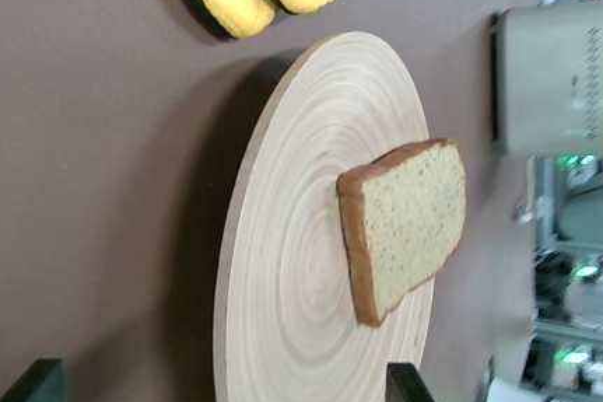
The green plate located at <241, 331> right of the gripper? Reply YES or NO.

Green plate not visible.

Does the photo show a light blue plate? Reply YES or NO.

NO.

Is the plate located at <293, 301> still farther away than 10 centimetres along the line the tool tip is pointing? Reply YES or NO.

YES.

